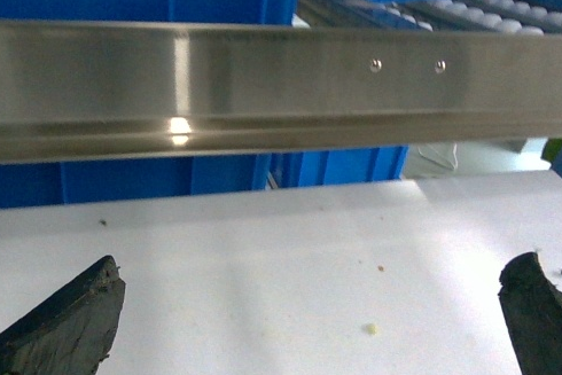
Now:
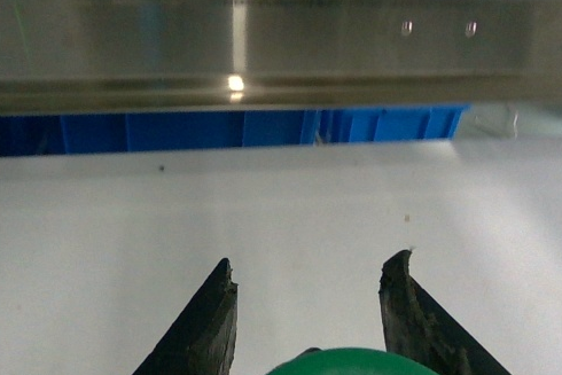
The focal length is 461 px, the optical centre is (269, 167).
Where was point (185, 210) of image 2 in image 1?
[130, 271]
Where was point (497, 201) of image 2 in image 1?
[469, 244]
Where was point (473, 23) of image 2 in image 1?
[442, 59]
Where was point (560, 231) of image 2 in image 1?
hidden
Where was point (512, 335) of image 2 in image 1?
out of view
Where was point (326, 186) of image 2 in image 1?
[290, 235]
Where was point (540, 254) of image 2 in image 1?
hidden
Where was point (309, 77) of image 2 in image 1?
[270, 117]
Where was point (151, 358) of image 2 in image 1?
on the gripper
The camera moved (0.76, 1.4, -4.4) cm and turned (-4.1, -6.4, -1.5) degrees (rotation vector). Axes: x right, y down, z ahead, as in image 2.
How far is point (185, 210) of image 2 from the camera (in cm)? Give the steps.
In image 1: (130, 271)
Lens distortion: small
Corrected for the turn = (130, 271) rotated by (4.1, 6.4, 1.5) degrees = (184, 232)
Disparity in y = 232 - 210 = 22 px
Pixels from centre = 232 - 167 = 65 px
Depth = (focal length * move down - pixels from centre * move ahead) / disparity = (461 * 1.4 - 65 * (-4.4)) / 22 = (645.4 - (-286)) / 22 = 931.4 / 22 = 42.3 cm
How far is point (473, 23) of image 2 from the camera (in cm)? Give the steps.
In image 1: (442, 59)
Lens distortion: small
Corrected for the turn = (442, 59) rotated by (4.1, 6.4, 1.5) degrees = (511, 23)
Disparity in x = 511 - 473 = 38 px
Pixels from centre = 511 - 269 = 242 px
Depth = (focal length * move right - pixels from centre * move ahead) / disparity = (461 * 0.76 - 242 * (-4.4)) / 38 = (350.36 - (-1064.8)) / 38 = 1415.16 / 38 = 37.2 cm
